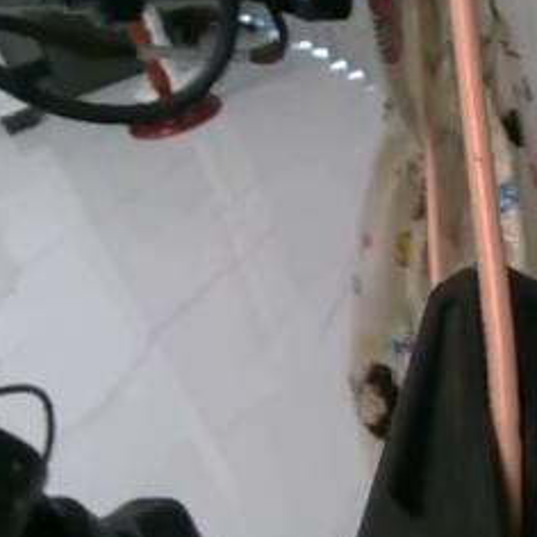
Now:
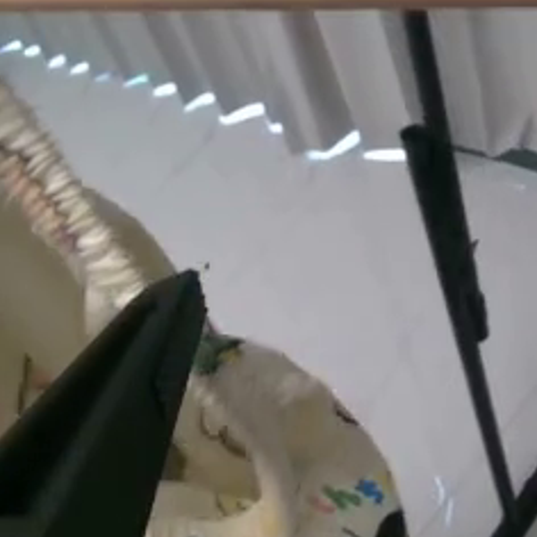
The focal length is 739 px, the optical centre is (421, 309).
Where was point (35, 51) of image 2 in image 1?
[323, 53]
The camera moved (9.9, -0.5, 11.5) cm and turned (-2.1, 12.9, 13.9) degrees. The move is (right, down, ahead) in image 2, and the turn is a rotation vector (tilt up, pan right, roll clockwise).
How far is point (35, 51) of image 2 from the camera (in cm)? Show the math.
Same point in image 1: (323, 53)
Lens distortion: small
Corrected for the turn = (323, 53) rotated by (2.1, -12.9, -13.9) degrees = (75, 59)
Disparity in x = 75 - 35 = 40 px
Pixels from centre = 75 - 421 = -346 px
Depth = (focal length * move right - pixels from centre * move ahead) / disparity = (739 * 9.9 - (-346) * 11.5) / 40 = (7316.1 - (-3979)) / 40 = 11295.1 / 40 = 282.4 cm
